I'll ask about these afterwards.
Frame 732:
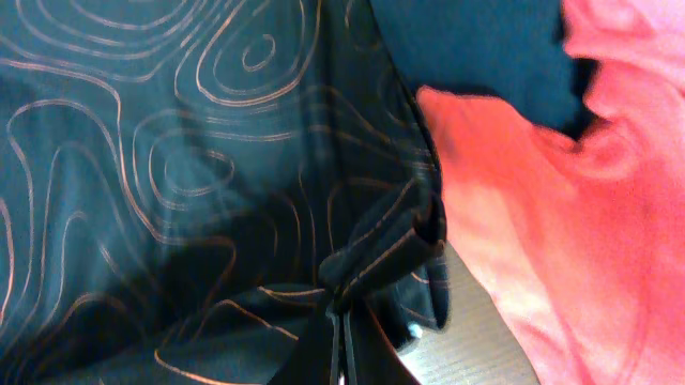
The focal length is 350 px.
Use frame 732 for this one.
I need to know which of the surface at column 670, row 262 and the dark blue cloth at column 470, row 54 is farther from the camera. The dark blue cloth at column 470, row 54 is further away.
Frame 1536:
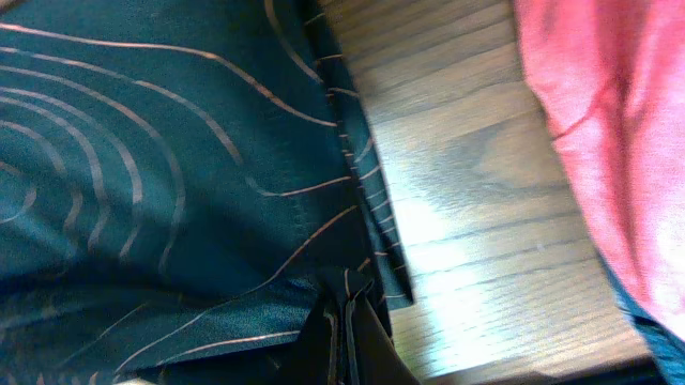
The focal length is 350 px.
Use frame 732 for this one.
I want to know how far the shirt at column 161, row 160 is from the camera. Roughly 229 mm.
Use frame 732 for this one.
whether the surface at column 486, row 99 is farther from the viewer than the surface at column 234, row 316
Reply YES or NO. NO
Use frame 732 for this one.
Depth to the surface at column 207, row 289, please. Roughly 227 mm from the viewpoint.
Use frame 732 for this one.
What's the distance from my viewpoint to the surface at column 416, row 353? Maybe 217 mm.
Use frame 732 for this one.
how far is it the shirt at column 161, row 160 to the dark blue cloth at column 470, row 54 Looks like 204 mm.
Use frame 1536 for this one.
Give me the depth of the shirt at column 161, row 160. 149 mm.
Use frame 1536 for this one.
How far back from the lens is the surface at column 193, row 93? Roughly 136 mm.
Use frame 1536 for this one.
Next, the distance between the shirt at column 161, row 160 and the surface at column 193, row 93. Around 34 mm, point to point.
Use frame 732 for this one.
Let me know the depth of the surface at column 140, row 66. Estimated at 230 mm.
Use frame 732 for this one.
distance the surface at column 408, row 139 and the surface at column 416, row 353 My estimate is 133 mm.
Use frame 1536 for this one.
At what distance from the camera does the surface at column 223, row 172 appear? 151 mm, roughly.
